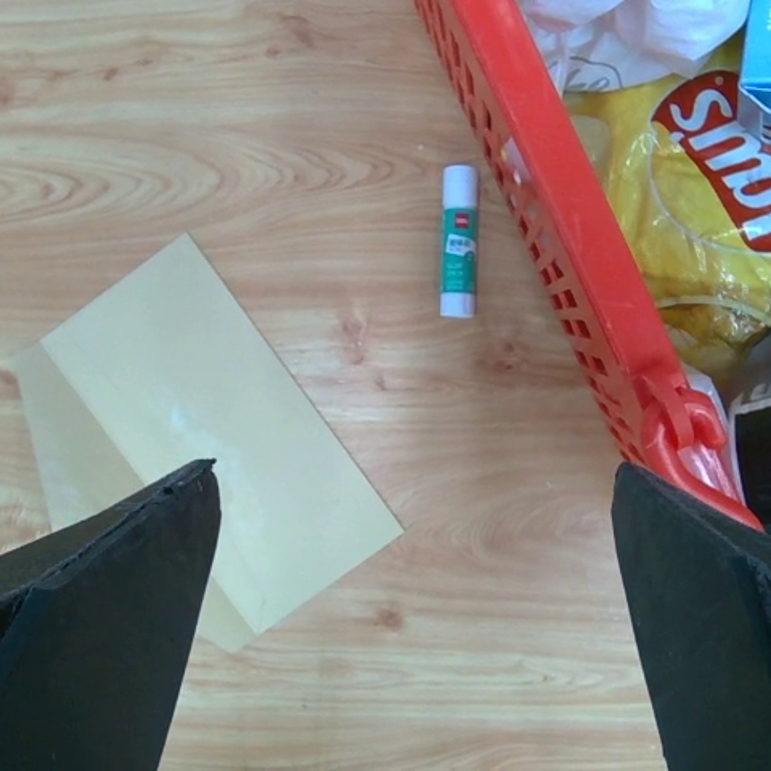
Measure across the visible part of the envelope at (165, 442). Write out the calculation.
Physical span ≈ 22.1 cm
Opposite edges: (72, 316), (290, 612)
Span in pixels = √((290 - 72)² + (612 - 316)²) = 368 px
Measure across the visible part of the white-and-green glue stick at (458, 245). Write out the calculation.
Physical span ≈ 8.5 cm
Opposite edges: (457, 317), (461, 165)
Span in pixels = √((461 - 457)² + (317 - 165)²) = 152 px
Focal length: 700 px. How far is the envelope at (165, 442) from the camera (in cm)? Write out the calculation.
Depth = focal length · physical span / span in pixels = 700 · 22.1 / 368 = 42.0 cm
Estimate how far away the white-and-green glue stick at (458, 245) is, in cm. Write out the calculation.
Depth = focal length · physical span / span in pixels = 700 · 8.5 / 152 = 39.1 cm
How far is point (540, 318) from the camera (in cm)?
40.9
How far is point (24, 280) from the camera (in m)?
0.412
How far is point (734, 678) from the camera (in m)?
0.092
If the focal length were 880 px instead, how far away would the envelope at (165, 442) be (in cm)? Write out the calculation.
Depth = focal length · physical span / span in pixels = 880 · 22.1 / 368 = 52.8 cm
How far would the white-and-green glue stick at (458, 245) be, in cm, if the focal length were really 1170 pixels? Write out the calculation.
Depth = focal length · physical span / span in pixels = 1170 · 8.5 / 152 = 65.4 cm
